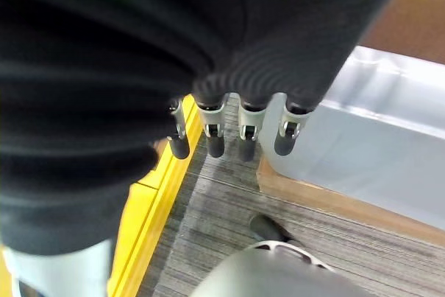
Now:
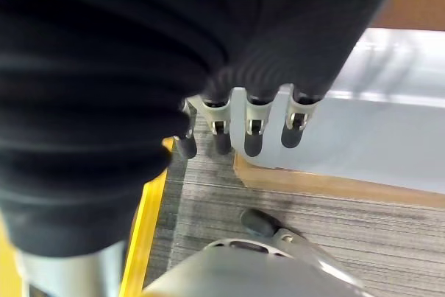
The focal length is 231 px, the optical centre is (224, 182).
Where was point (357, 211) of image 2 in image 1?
[368, 237]
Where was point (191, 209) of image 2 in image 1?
[202, 204]
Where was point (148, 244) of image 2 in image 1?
[157, 231]
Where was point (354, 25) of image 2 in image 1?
on the gripper
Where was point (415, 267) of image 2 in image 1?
out of view
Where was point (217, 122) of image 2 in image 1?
moved
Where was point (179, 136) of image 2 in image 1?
on the gripper
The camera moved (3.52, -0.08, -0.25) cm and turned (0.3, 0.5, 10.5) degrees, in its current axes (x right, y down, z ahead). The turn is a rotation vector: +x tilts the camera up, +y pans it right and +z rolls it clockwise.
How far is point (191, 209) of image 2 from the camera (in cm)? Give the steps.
In image 1: (202, 204)
Lens distortion: small
With the camera's turn undone = (202, 204) rotated by (-0.3, -0.5, -10.5) degrees = (204, 209)
Shift in x = 204 − 191 = 13 px
Pixels from centre = 204 − 224 = -20 px
Depth = (focal length × move right − pixels from centre × move ahead) ÷ shift = (231 × 3.52 − (-20) × (-0.25)) ÷ 13 = (813.12 − 5) ÷ 13 = 808.12 ÷ 13 = 62.2 cm
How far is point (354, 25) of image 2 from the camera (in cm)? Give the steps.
In image 1: it moves with the camera, so can't triangulate
Depth ≈ 5.9 cm
